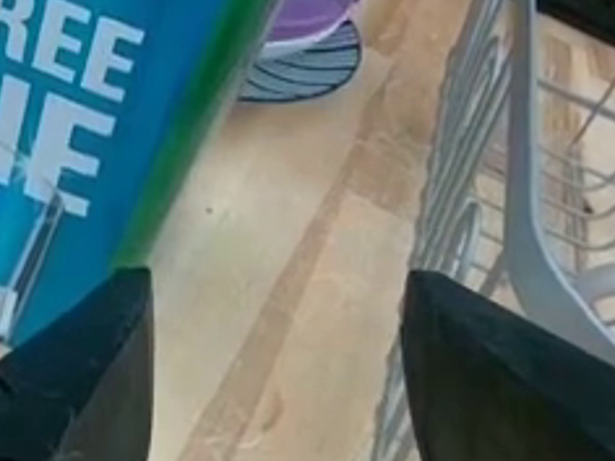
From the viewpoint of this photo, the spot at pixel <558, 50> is 68.3cm away.
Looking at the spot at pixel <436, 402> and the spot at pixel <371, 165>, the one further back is the spot at pixel <371, 165>.
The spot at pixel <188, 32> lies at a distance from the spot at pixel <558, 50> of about 55.0cm.
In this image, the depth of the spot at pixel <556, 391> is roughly 7.6cm.
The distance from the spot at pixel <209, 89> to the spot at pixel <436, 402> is 12.9cm.
